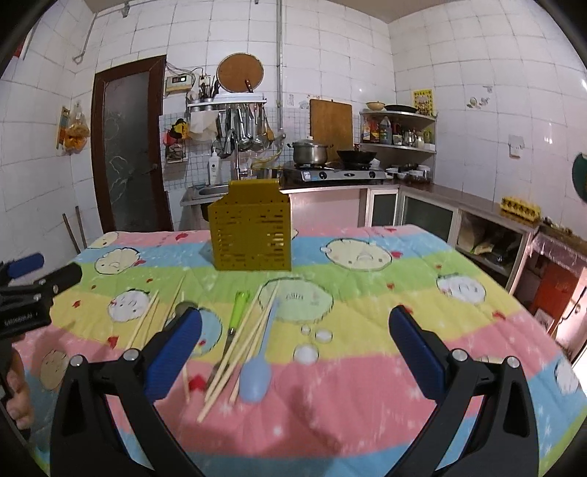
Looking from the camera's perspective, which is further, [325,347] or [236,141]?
[236,141]

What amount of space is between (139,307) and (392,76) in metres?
2.805

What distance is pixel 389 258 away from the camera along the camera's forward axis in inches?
17.10

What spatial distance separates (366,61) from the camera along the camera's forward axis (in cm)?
168.1

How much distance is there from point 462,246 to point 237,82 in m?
2.005

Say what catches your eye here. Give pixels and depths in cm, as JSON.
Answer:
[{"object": "striped cartoon quilt", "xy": [367, 318], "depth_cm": 28.8}, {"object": "yellow slotted utensil holder", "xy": [251, 224], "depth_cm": 39.9}, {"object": "light blue spoon", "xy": [256, 371], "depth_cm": 21.1}, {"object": "green-handled fork", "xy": [234, 323], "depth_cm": 28.7}]

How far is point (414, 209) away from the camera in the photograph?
1.501 meters

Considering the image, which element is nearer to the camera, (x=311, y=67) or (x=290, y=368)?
(x=290, y=368)

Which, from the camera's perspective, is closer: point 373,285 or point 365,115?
point 373,285

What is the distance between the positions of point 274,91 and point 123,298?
179.0 centimetres

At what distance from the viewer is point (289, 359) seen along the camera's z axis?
0.764 ft

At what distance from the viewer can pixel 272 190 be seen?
0.453 m

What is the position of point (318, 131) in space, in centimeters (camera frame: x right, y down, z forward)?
(20.2, -93.3, 176.2)

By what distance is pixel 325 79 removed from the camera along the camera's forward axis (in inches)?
64.11

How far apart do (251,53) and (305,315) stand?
1.940 meters

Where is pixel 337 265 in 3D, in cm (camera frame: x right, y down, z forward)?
(8.2, 4.8, 42.7)

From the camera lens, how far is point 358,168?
62.42 inches

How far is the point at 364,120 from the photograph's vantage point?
1.891 metres
